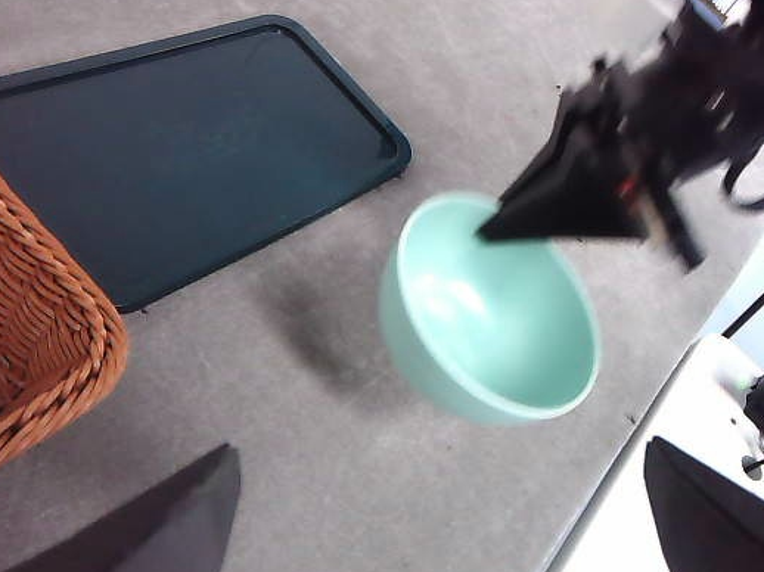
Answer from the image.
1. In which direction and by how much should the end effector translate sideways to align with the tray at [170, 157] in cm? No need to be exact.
Left: 17 cm.
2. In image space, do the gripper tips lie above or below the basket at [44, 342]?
Below.
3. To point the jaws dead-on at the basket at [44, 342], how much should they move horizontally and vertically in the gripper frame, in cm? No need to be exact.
Left: 18 cm, down: 5 cm.
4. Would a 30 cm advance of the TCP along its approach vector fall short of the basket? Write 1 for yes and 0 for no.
0
